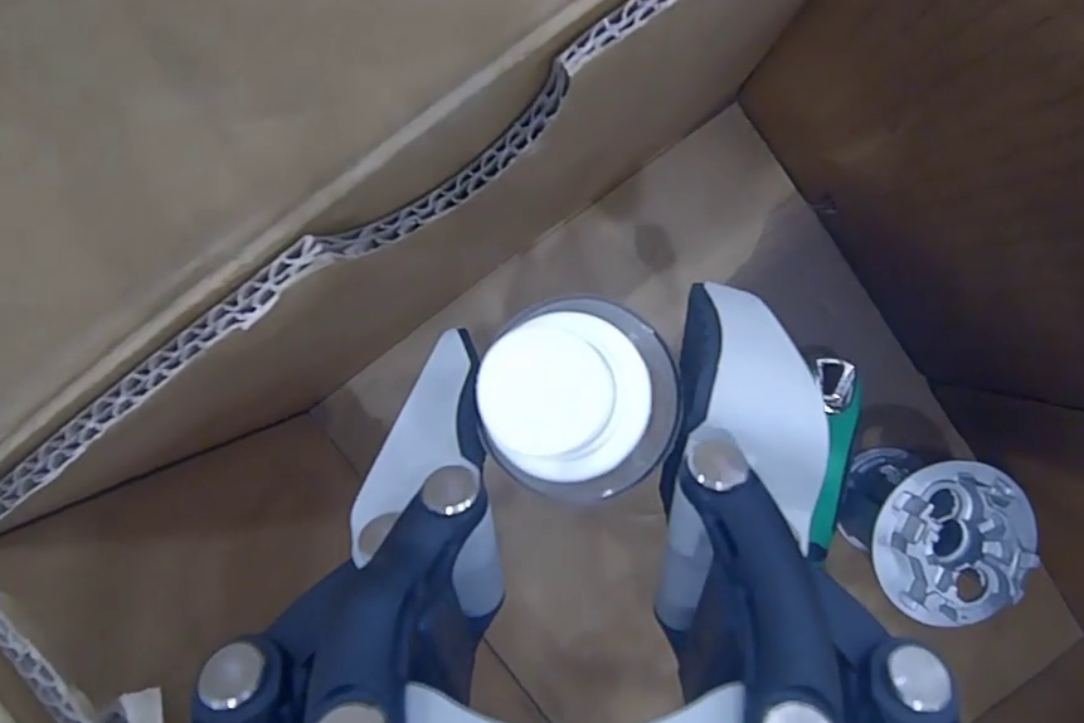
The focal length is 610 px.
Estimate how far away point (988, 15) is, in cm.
12.7
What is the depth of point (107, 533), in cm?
12.3
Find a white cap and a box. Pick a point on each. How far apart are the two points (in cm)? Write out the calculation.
White cap: pixel (563, 388), depth ≈ 9.5 cm
Box: pixel (893, 78), depth ≈ 16.6 cm
Offset in the image plane ≈ 11.3 cm
Depth offset = 16.6 − 9.5 = 7.1 cm
Total distance = √(offset in the image plane² + depth offset²) = √(11.3² + 7.1²) = 13.3 cm
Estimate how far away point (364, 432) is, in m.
0.244
